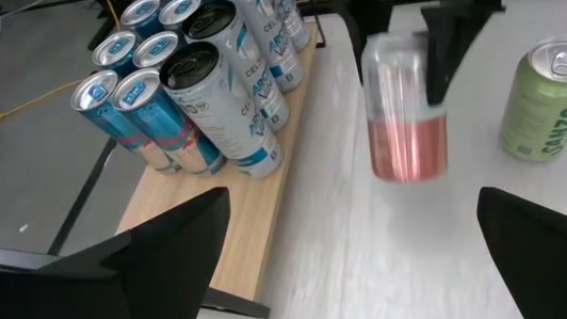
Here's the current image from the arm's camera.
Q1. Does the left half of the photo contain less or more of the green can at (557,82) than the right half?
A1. less

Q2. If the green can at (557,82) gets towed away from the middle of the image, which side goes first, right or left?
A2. right

